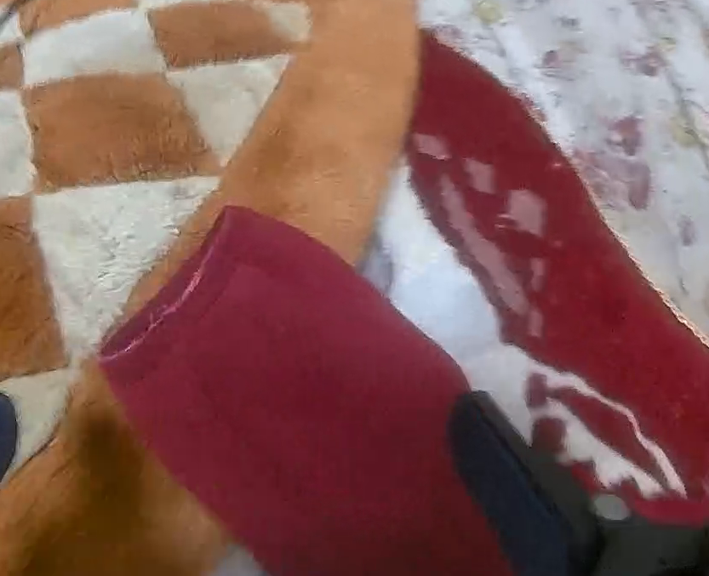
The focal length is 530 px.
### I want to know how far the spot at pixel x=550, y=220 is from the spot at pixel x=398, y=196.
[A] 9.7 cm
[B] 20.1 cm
[A]

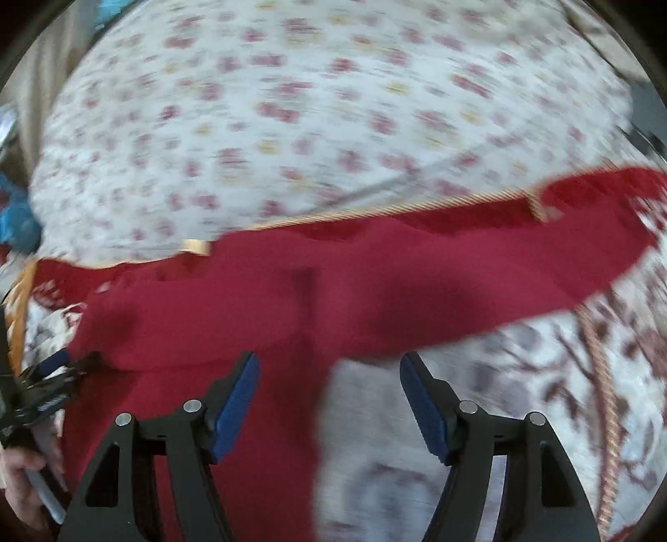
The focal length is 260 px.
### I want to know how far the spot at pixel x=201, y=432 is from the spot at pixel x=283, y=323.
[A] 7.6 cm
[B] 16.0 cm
[B]

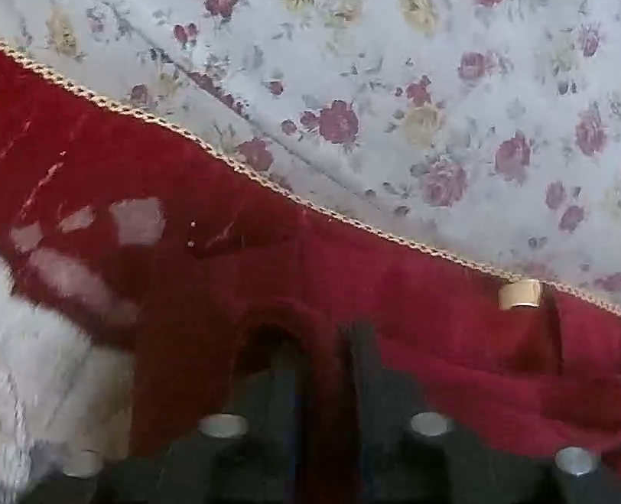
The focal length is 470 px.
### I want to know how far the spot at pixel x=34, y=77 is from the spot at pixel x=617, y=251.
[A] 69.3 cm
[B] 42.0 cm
[B]

